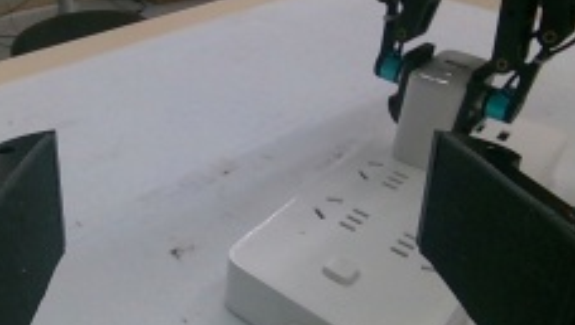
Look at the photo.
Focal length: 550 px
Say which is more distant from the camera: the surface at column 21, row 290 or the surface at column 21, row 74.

The surface at column 21, row 74 is further away.

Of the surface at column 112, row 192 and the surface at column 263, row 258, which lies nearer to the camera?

The surface at column 263, row 258 is closer to the camera.

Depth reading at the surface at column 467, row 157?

10.1 cm.

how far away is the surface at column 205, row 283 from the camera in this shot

I'd estimate 25.9 cm.

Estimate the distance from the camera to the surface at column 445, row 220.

I'd say 10.9 cm.

